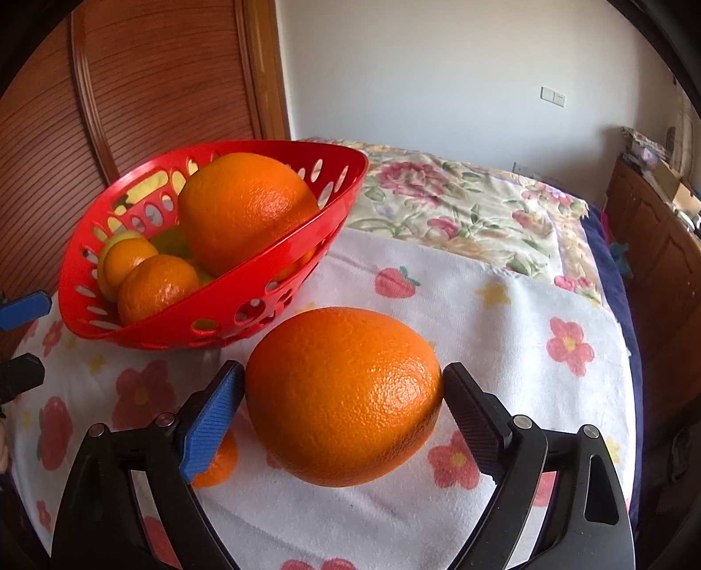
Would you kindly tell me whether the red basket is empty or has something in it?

It has fruit in it.

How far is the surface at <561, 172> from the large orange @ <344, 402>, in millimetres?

2098

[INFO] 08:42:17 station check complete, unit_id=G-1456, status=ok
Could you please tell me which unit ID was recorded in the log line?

The recorded unit ID is G-1456.

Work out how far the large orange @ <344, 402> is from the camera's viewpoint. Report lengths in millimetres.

80

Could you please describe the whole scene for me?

A gripper is positioned around an orange above a bed or table covered with a white cloth printed with flowers and fruit. A red basket holding more fruit sits nearby, with a floral fabric behind it. In the background there are a pale wall, a wooden door or panel on the left and a wooden cabinet on the right.

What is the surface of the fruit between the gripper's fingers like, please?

Its orange peel is finely dimpled and slightly shiny.

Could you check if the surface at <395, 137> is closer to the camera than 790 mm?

No

